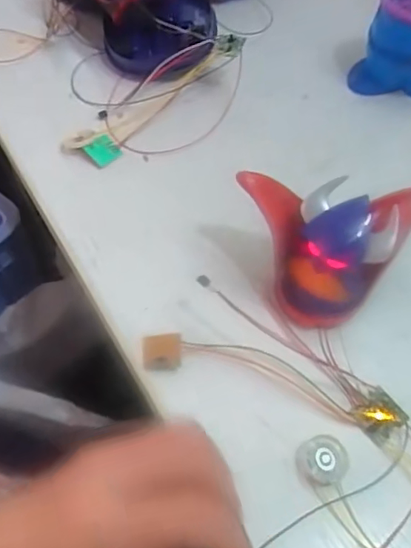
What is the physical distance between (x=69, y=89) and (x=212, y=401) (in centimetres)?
30.6

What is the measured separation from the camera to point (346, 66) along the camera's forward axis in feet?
1.655

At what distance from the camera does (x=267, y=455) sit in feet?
1.093

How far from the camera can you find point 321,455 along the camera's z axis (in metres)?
0.325

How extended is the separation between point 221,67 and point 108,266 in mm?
204

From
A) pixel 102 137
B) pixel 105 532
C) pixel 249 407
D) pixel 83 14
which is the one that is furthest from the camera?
pixel 83 14

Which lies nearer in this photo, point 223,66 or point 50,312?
point 223,66

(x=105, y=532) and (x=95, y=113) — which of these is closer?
(x=105, y=532)

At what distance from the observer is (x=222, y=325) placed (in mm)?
368

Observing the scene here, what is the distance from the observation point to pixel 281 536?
30.7 cm

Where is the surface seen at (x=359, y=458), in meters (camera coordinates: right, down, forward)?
(0.089, 0.106, 0.328)

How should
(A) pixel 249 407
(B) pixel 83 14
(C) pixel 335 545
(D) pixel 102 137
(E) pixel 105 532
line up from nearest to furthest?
(E) pixel 105 532, (C) pixel 335 545, (A) pixel 249 407, (D) pixel 102 137, (B) pixel 83 14

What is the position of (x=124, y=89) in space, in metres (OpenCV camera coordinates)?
(-0.071, -0.162, 0.473)

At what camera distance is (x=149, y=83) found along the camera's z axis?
465 mm

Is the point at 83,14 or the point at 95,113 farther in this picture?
the point at 83,14

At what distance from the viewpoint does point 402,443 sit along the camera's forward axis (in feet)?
1.088

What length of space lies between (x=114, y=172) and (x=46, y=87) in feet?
0.404

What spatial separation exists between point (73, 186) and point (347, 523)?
29.6 centimetres

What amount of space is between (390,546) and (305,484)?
0.171ft

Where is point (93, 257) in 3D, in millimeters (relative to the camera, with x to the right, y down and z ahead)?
(-80, -12, 394)

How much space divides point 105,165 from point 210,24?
0.572ft

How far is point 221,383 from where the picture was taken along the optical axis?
0.352 metres

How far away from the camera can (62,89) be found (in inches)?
19.08
